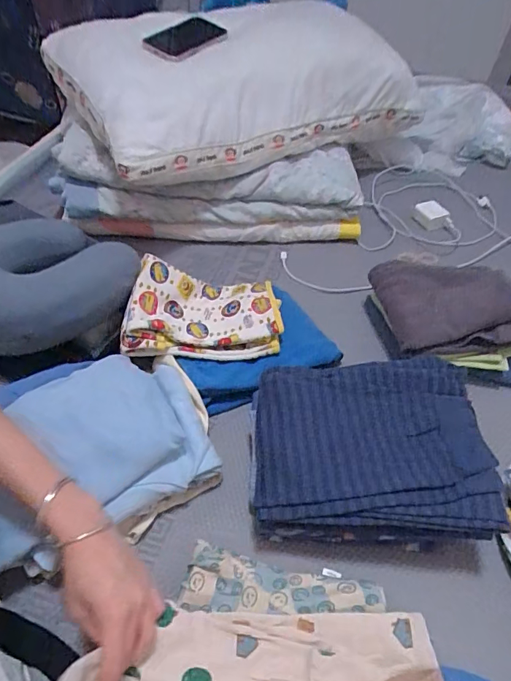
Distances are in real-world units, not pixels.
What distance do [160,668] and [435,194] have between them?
1.01m

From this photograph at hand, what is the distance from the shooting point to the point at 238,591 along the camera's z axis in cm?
44.8

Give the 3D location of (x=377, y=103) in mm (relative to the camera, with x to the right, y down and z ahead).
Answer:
(239, -466, 902)

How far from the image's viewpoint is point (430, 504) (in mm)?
448

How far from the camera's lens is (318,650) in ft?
1.37

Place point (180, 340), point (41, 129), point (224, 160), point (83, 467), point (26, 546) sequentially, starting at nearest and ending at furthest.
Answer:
point (26, 546) → point (83, 467) → point (180, 340) → point (224, 160) → point (41, 129)

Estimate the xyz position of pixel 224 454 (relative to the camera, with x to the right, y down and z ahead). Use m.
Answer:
(-0.041, 0.151, 0.578)

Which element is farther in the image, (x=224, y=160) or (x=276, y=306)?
(x=224, y=160)

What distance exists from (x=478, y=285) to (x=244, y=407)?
40.0 cm

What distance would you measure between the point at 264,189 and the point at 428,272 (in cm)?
32.2

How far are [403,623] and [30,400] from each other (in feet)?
1.54

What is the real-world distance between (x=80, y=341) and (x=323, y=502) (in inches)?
15.50

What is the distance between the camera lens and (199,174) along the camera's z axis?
768 millimetres

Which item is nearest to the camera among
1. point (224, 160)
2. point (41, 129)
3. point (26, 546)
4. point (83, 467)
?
point (26, 546)

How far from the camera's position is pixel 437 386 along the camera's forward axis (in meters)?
0.54

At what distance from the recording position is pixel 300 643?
0.42 m

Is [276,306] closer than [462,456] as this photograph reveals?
No

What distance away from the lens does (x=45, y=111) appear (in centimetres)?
171.5

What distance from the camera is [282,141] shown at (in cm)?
79.2

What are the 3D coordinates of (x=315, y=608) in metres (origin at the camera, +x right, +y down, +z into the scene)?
(0.061, 0.274, 0.442)

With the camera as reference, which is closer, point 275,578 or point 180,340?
point 275,578

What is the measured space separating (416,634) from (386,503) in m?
0.13

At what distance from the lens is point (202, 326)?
662mm
